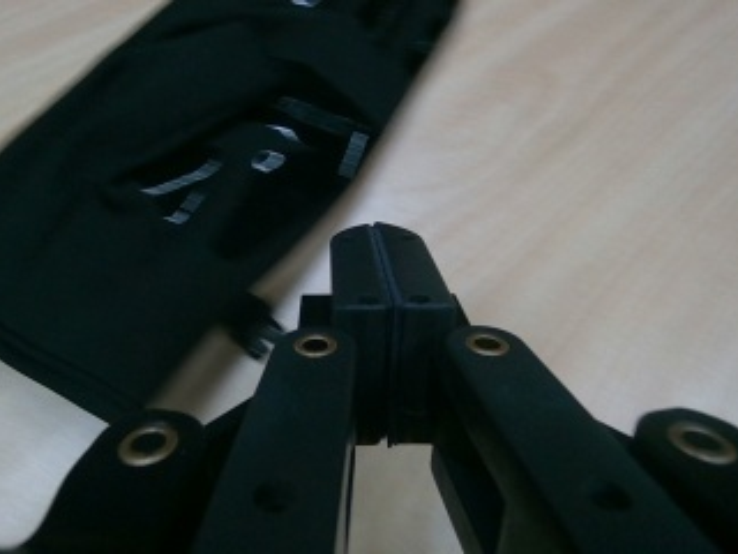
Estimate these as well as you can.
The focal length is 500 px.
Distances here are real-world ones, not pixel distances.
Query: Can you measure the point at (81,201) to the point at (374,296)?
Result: 9.7 cm.
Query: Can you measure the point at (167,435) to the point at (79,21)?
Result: 19.0 cm.
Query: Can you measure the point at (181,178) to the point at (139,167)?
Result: 1.2 cm.
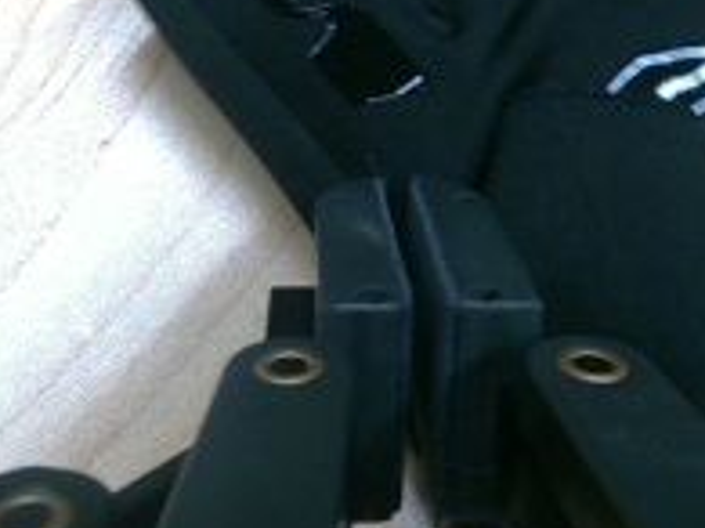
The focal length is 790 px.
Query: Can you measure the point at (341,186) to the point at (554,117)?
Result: 3.4 cm.
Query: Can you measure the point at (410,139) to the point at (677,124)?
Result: 4.1 cm.
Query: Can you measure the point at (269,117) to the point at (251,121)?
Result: 0.5 cm.
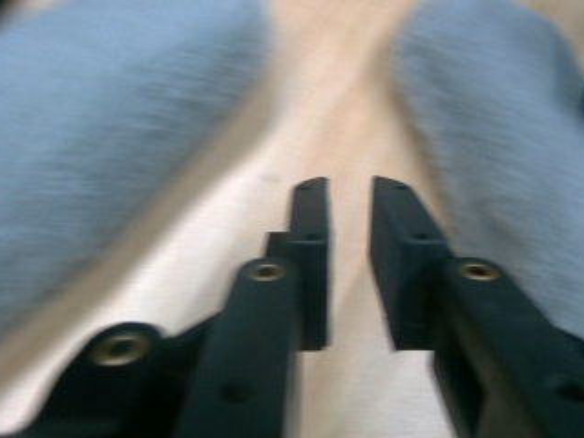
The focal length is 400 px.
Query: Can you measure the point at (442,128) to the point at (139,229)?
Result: 11.9 cm.
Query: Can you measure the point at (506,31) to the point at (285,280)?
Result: 14.9 cm.
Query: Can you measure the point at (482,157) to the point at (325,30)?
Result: 10.5 cm.
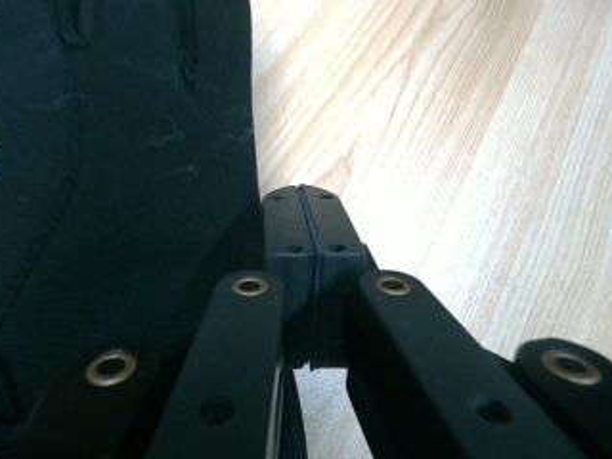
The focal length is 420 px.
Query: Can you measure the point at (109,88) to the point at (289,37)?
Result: 6.8 cm.
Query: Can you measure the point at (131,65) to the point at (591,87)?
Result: 18.1 cm.
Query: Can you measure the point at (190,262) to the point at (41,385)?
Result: 4.1 cm.
